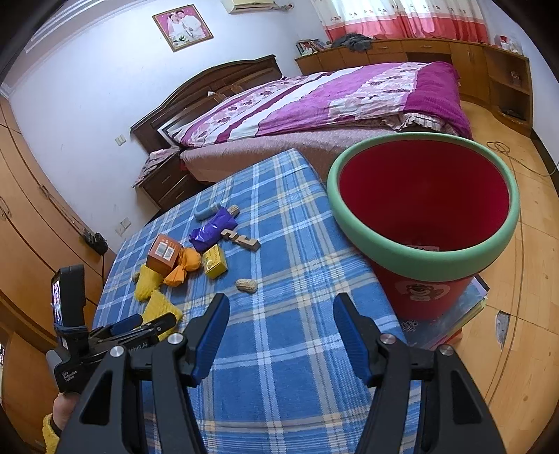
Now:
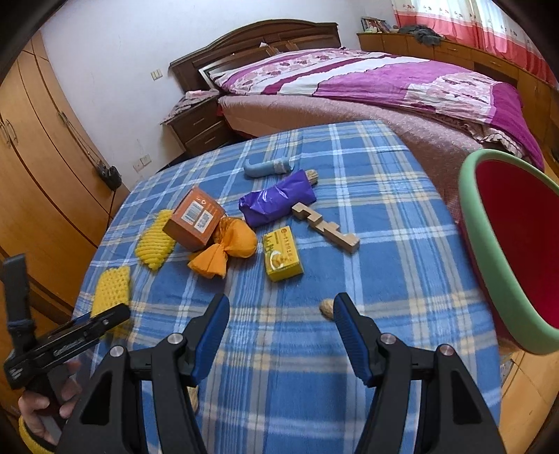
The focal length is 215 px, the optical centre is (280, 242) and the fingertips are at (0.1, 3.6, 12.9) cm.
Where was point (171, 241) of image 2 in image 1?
[152, 272]
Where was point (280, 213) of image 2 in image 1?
[215, 239]
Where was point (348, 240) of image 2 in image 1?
[251, 242]
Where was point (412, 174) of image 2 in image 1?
[304, 185]
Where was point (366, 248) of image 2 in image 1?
[265, 245]
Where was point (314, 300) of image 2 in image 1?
[233, 282]
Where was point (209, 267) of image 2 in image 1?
[174, 278]
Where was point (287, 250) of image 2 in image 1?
[215, 258]
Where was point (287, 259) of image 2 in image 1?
[214, 262]
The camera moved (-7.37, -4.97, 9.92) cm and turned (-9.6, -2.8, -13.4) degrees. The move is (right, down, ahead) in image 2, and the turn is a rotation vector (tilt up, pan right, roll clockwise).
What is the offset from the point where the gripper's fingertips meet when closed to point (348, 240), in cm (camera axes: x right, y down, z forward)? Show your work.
Match in image 1: (251, 242)
Lens distortion: small
With the camera's turn undone = (251, 242) rotated by (9.6, 2.8, 13.4) degrees = (266, 200)
Parallax in x = 266 − 348 = -82 px
Pixels from centre = 266 − 280 = -14 px
Depth = (focal length × move right − pixels from centre × move ahead) ÷ parallax = (215 × (-7.37) − (-14) × 9.92) ÷ (-82) = (-1584.55 − (-138.88)) ÷ (-82) = -1445.67 ÷ (-82) = 17.6 cm
Right of the camera ≈ 5.8 cm
Down from the camera ≈ -0.2 cm
From the fingertips = (right, down, depth) − fingertips = (5.8, -0.2, 17.6) − (0.1, 3.6, 12.9) = (5.7, -3.8, 4.7) cm
Would closing now pinch that exact spot? no
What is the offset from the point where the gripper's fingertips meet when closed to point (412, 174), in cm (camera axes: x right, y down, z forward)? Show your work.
Match in image 1: (304, 185)
Lens distortion: too large to triangulate
Estimated depth ≈ 20.6 cm
Right of the camera ≈ 15.2 cm
Down from the camera ≈ -7.9 cm
From the fingertips = (right, down, depth) − fingertips = (15.2, -7.9, 20.6) − (0.1, 3.6, 12.9) = (15.1, -11.5, 7.7) cm
Would closing now pinch that exact spot? no
